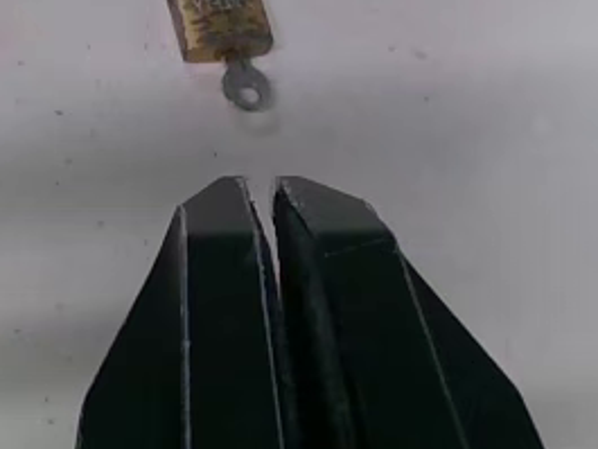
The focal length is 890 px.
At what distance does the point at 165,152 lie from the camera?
0.655 ft

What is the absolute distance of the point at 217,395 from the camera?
0.065m

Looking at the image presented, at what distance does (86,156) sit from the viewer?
0.192m

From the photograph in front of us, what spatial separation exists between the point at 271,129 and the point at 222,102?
0.013 metres

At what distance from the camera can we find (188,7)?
0.208 metres

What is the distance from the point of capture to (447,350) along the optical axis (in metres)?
0.071

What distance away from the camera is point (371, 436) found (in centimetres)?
6.4

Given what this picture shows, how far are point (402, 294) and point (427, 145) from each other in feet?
0.510

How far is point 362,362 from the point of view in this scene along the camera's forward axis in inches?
2.69

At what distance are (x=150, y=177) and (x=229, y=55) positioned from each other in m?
0.038

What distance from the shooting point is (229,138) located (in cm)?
20.7

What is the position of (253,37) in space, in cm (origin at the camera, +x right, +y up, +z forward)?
(-1.1, 4.5, 21.4)

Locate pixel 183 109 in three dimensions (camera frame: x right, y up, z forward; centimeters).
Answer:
(-2.7, 2.7, 20.5)

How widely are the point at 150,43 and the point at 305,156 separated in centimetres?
4.6

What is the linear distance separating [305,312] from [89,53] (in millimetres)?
145

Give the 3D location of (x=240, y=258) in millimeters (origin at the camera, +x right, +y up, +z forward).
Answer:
(-5, -3, 76)

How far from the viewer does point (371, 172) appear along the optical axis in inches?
8.55

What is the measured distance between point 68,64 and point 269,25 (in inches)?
2.09
